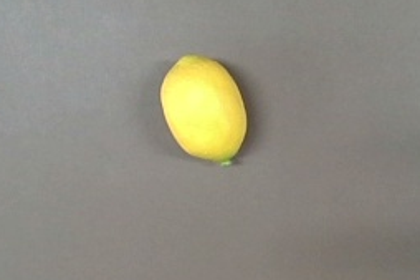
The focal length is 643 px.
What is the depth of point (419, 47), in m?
0.534
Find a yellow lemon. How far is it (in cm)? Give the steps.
Location: (204, 111)
Edge pixels: (203, 56), (203, 158)
Size in pixels = 158 − 56 = 102 px
Real size ≈ 7.9 cm
Distance from the camera = focal length × real size ÷ size in pixels = 643 × 7.9 ÷ 102 = 49.8 cm
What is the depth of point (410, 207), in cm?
55.6
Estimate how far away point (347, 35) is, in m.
0.535
